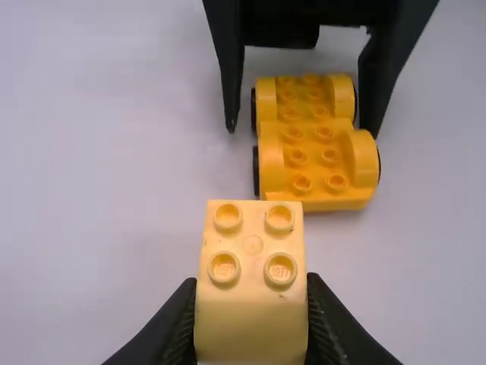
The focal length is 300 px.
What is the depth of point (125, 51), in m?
0.26
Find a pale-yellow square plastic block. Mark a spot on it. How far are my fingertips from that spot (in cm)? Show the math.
Where the fingertips would meet: at (251, 293), depth ≈ 9.5 cm
Pale-yellow square plastic block: at (250, 313), depth ≈ 8.2 cm
Forward = object depth - fingertip depth = 8.2 - 9.5 = -1.3 cm
Right of the fingertips ≈ 0.0 cm
Down from the fingertips ≈ 0.1 cm
Straight-line distance = √(forward² + right² + down²) = √((-1.3)² + 0.0² + 0.1²) = 1.3 cm
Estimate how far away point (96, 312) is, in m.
0.13
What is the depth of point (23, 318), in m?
0.13
